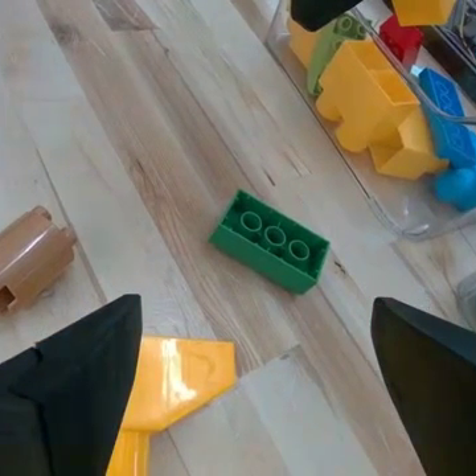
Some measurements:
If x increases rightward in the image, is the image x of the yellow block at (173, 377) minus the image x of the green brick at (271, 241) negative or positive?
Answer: Negative.
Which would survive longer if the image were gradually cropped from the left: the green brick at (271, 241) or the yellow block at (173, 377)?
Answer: The green brick.
